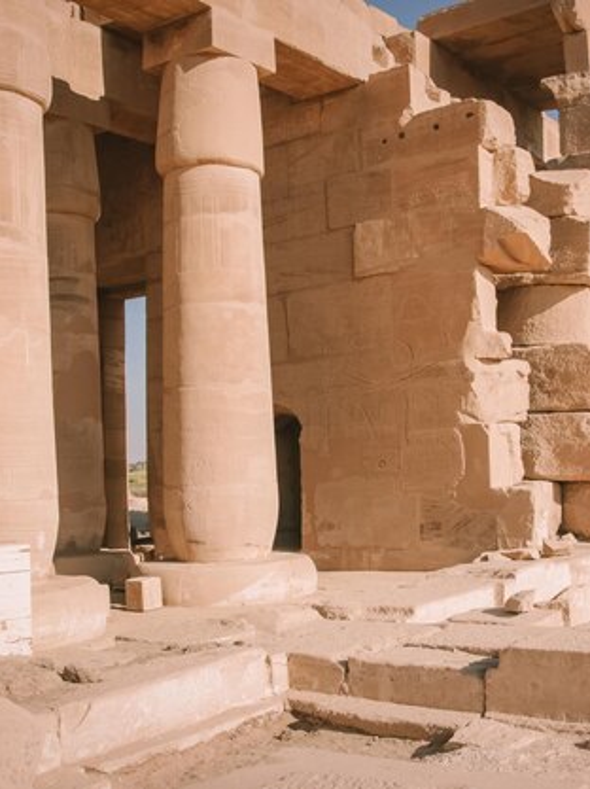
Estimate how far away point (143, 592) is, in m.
8.328
